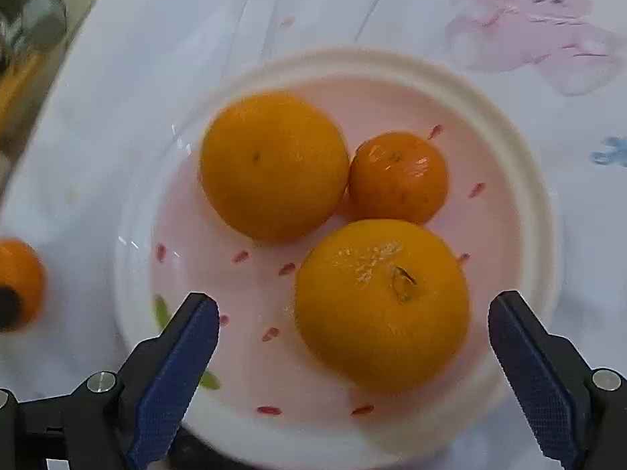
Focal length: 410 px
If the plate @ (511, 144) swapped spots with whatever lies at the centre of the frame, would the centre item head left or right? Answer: Right.
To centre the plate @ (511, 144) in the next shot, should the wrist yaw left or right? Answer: Right.
